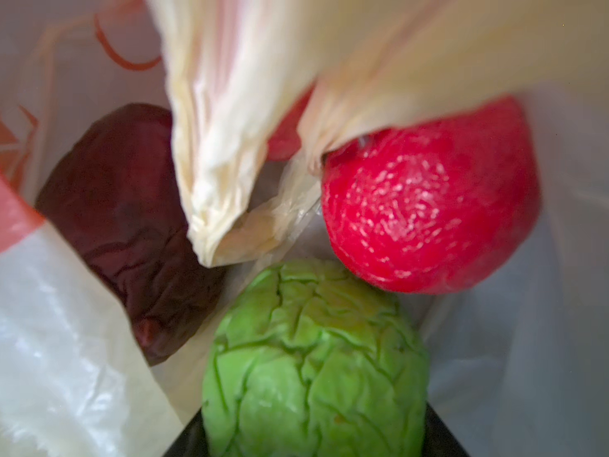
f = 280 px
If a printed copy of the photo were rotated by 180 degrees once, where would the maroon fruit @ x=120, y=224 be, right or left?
right

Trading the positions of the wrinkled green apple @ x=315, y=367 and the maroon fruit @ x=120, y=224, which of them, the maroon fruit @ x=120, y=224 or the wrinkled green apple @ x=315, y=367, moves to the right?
the maroon fruit

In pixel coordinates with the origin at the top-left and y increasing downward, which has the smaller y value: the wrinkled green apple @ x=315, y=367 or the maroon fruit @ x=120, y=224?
the maroon fruit

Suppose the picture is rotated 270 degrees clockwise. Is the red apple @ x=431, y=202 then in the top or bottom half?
top

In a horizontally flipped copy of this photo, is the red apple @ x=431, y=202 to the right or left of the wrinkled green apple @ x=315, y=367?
left

